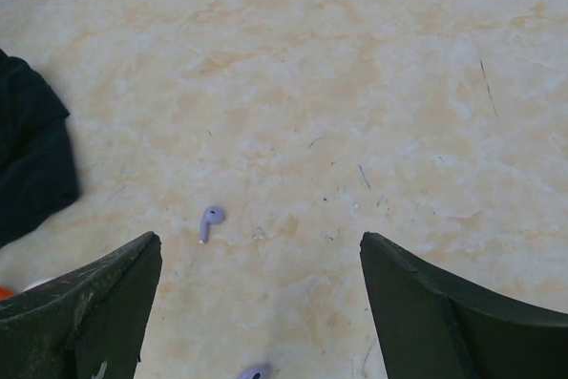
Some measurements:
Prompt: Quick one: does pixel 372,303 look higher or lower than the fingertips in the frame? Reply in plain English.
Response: Pixel 372,303 is lower in the frame.

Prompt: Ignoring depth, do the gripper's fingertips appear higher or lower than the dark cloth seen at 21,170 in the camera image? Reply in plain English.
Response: The gripper's fingertips are lower in the camera image.

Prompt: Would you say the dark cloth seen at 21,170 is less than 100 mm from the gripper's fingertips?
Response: nope

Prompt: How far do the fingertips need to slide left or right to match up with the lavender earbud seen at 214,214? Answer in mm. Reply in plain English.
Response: About 45 mm left, I think.

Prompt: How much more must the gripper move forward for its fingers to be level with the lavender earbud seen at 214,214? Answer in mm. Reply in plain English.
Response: I'd say 105 mm.

